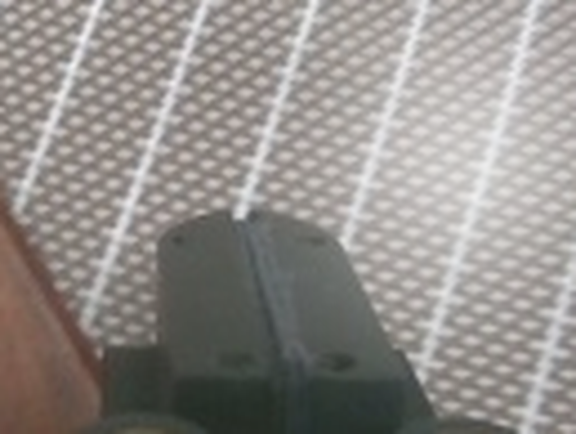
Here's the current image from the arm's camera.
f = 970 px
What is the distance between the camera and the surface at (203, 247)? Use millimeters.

92mm

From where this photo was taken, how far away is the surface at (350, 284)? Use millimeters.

87mm

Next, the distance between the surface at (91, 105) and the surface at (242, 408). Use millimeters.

59mm

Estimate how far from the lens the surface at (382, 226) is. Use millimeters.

120mm

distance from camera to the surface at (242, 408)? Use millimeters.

74mm

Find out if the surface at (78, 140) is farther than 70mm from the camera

yes

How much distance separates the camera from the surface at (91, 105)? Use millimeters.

121mm

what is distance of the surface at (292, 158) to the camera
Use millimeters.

121mm

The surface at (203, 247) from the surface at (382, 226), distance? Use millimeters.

34mm

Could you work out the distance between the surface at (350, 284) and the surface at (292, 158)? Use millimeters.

37mm

